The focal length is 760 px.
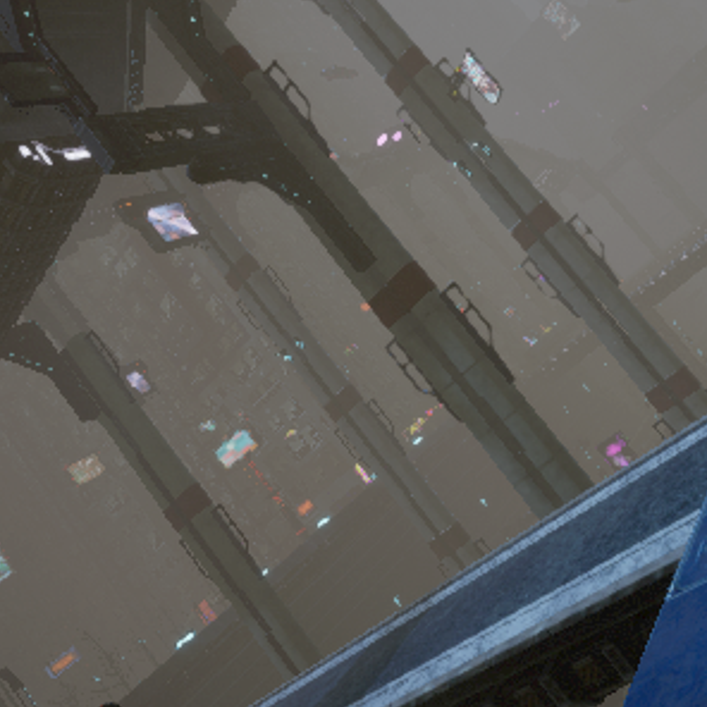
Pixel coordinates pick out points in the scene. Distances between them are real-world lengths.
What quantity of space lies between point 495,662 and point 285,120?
1774 cm

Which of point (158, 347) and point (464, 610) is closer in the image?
point (464, 610)

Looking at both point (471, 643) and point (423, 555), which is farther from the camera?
point (423, 555)

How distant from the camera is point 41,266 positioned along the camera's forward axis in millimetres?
29407

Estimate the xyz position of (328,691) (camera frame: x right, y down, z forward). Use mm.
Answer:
(-321, 7027, 17807)

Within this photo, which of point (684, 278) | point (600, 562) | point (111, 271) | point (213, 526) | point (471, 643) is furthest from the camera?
point (111, 271)

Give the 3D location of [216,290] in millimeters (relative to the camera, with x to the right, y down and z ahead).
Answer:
(-12105, -6314, 74235)

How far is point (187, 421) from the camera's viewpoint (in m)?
82.5

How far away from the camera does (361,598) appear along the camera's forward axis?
51777mm

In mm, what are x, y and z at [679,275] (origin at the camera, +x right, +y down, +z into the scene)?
(28087, -6598, 61759)

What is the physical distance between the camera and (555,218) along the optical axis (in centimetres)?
3095

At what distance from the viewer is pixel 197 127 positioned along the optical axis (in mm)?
22782

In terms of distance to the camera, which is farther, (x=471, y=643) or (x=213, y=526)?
(x=213, y=526)

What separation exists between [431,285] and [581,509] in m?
10.4

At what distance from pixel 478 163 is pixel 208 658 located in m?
30.4

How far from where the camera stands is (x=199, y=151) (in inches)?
858

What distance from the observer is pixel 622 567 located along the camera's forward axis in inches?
396

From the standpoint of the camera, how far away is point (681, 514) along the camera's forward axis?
32.6 ft

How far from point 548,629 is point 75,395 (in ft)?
92.7

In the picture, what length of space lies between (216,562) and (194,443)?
152 feet

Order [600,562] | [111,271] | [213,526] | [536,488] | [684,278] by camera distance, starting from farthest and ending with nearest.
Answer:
[111,271]
[684,278]
[213,526]
[536,488]
[600,562]

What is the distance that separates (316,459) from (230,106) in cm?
5718

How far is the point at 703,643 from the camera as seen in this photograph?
2.45 meters
